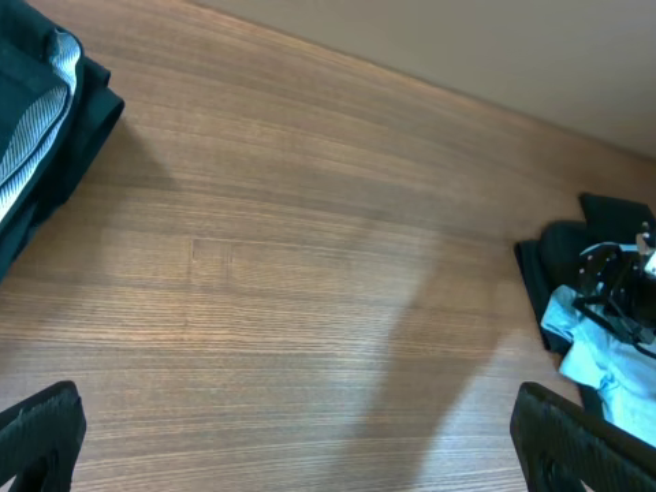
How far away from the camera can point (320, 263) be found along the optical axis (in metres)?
0.463

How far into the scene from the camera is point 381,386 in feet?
1.485

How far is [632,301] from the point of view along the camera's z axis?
499 millimetres

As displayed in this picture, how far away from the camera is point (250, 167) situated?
18.07 inches

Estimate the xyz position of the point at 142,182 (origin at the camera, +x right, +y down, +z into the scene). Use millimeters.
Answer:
(-172, -59, 400)

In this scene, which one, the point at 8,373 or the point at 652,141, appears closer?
the point at 8,373

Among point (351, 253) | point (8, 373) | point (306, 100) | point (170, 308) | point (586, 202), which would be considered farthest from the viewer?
point (586, 202)

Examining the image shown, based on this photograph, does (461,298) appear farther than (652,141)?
No

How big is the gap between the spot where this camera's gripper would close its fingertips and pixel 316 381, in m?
0.339

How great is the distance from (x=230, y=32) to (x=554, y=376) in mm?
574

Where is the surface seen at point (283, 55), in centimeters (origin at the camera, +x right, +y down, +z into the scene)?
(-5.4, -22.8, 52.6)

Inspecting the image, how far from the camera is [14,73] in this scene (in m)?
0.249

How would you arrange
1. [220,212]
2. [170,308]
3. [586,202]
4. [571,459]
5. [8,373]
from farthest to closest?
[586,202] > [220,212] > [170,308] > [8,373] > [571,459]

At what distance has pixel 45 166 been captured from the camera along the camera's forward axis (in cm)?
26.7

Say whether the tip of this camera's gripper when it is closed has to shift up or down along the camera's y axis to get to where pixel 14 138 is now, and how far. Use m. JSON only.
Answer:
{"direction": "up", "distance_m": 0.098}

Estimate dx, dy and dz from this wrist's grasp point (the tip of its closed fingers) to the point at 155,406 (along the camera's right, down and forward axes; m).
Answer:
(-0.133, 0.096, 0.254)

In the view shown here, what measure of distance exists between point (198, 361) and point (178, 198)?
0.497 feet

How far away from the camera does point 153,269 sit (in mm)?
381

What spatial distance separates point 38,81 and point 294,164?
0.268 m

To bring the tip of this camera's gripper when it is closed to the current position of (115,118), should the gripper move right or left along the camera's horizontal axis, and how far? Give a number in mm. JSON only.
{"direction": "left", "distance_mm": 146}

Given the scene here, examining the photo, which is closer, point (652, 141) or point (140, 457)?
point (140, 457)

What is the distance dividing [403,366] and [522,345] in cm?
18.5

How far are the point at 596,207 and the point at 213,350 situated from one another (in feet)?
2.108

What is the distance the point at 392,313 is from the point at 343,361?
3.22 inches

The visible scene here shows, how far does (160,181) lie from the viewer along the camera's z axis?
16.09 inches

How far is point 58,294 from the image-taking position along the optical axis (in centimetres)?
34.0

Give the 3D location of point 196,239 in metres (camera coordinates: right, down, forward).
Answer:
(-0.123, -0.006, 0.407)
